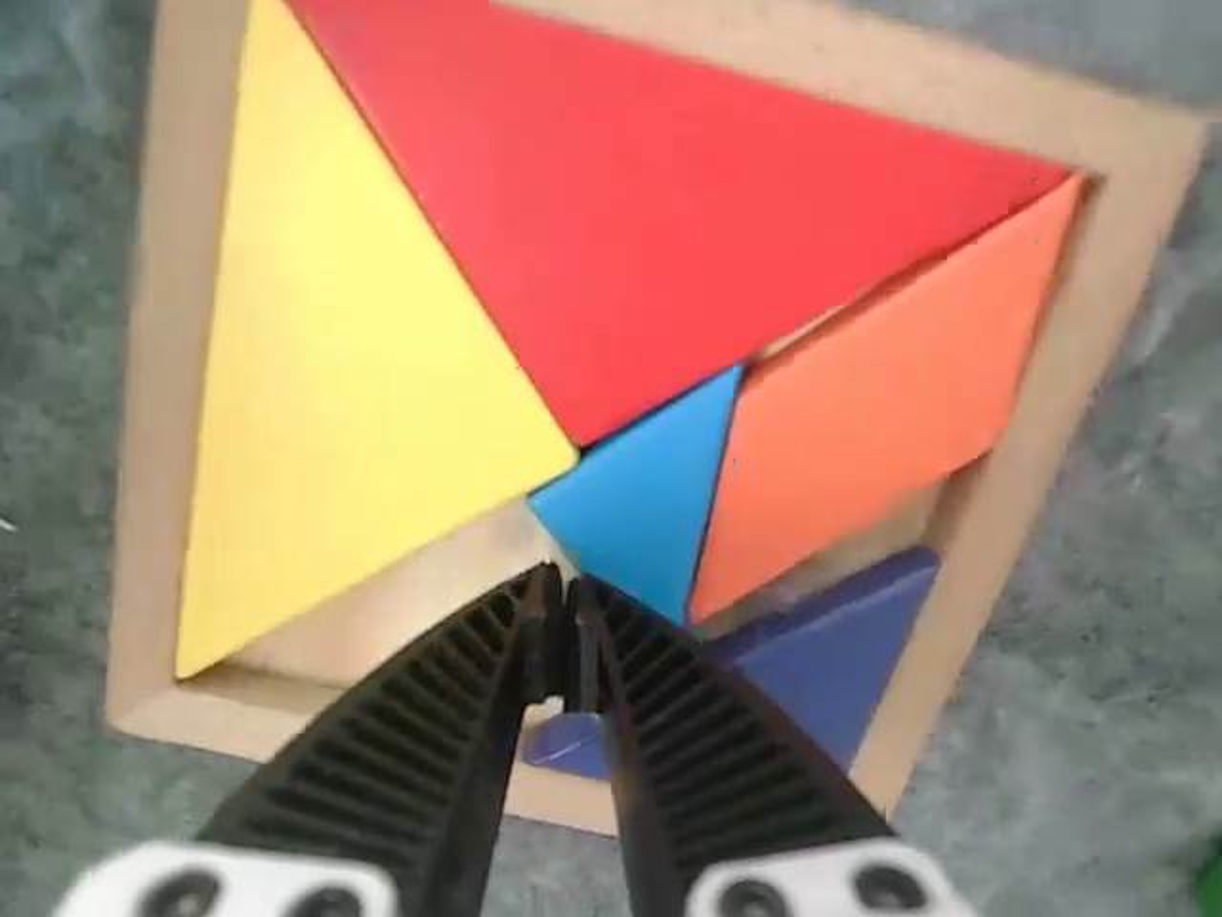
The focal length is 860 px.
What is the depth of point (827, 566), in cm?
13.4
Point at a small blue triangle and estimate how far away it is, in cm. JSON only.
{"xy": [652, 507], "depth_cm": 12.4}
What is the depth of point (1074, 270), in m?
0.113
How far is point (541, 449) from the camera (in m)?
0.121
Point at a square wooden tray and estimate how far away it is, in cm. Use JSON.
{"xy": [151, 383], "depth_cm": 11.8}
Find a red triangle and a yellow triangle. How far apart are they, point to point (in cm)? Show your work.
Red triangle: pixel (631, 213), depth ~ 11.1 cm
Yellow triangle: pixel (344, 383), depth ~ 11.8 cm
Gap across the image ~ 4.4 cm
Depth gap = 11.8 - 11.1 = 0.7 cm
Straight-line distance = sqrt(gap across the image**2 + depth gap**2) = sqrt(4.4**2 + 0.7**2) = 4.5 cm
